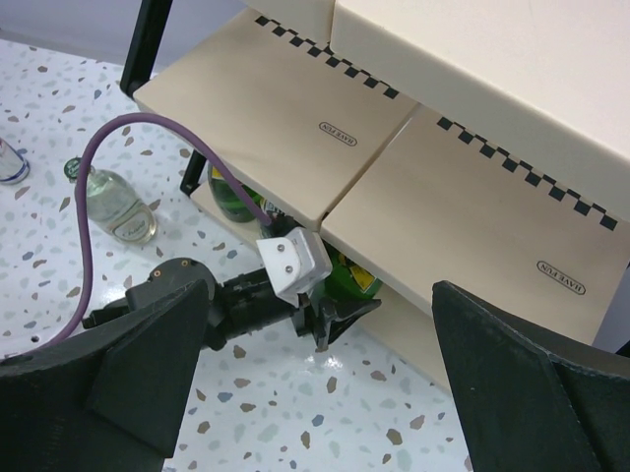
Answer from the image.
| the green bottle located at (234, 210) left/right of gripper | left |
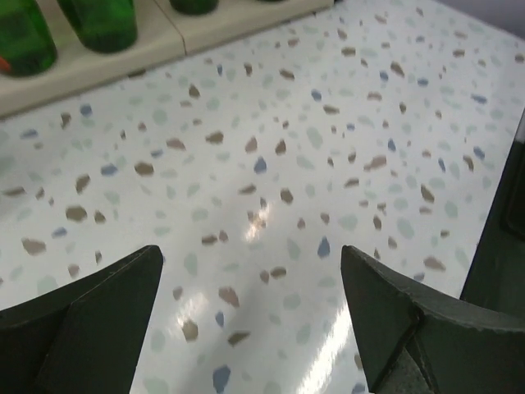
| the green bottle located at (104, 24) left/right of gripper | left |
